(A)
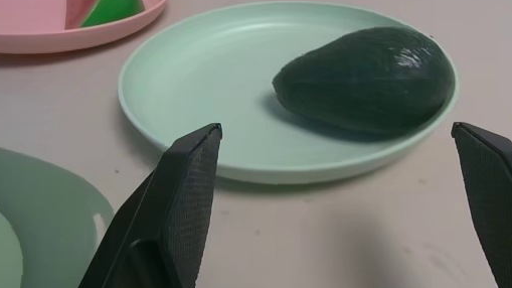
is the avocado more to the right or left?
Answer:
Right.
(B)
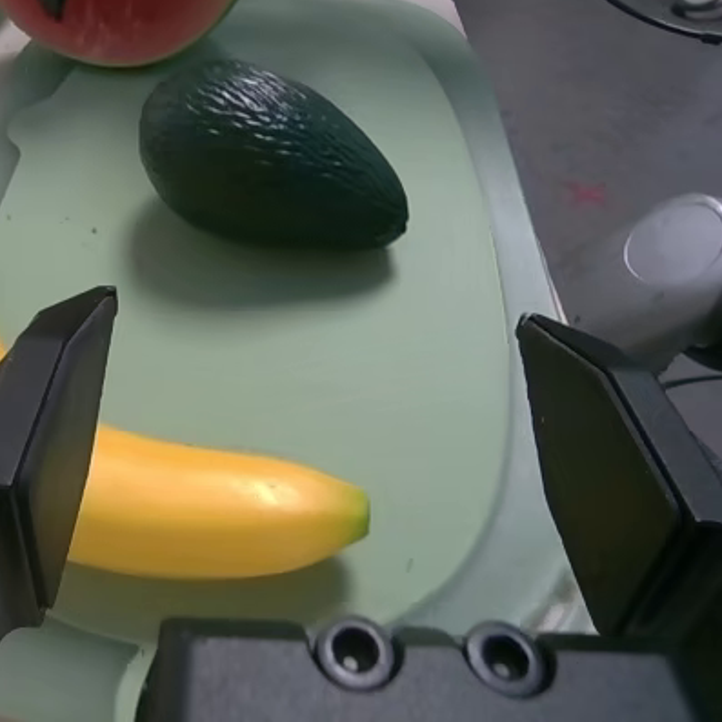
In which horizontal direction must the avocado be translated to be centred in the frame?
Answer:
Right.
